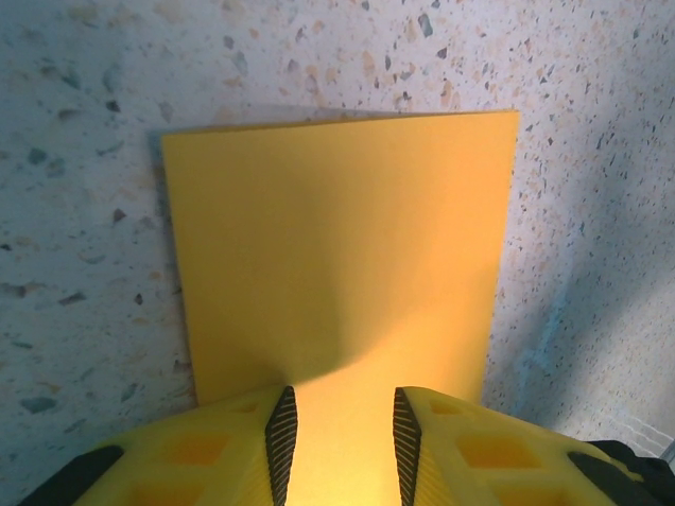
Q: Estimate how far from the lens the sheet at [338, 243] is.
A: Estimated at 0.088 meters.
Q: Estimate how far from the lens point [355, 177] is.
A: Estimated at 0.085 meters.
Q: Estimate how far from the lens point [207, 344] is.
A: Estimated at 0.077 meters.
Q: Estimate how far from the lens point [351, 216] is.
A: Estimated at 0.088 meters.
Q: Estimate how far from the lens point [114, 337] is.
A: Estimated at 0.067 meters.
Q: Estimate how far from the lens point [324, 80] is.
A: Estimated at 0.076 meters.
